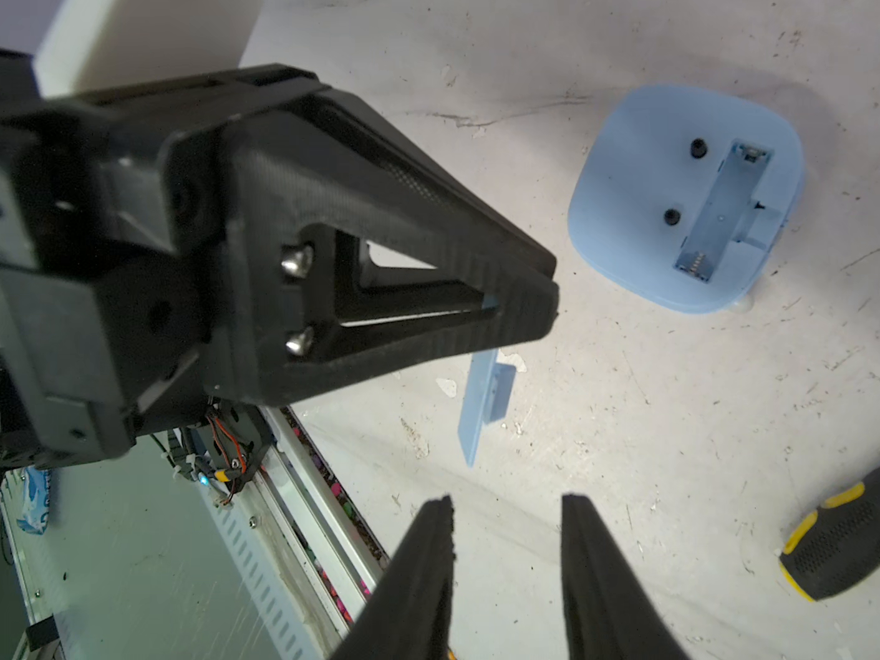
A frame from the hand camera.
How broad is the alarm?
A) 20cm B) 6cm C) 13cm D) 9cm
Answer:
D)
So how far is the black-and-yellow screwdriver at [874, 512] from the alarm at [643, 209]?
A) 31cm B) 15cm
Answer:
B)
Estimate the distance between the camera and the black-and-yellow screwdriver.
A) 17cm B) 36cm
Answer:
A)
At what distance from the camera does the alarm appear?
A) 14cm B) 28cm C) 20cm D) 41cm
Answer:
C)
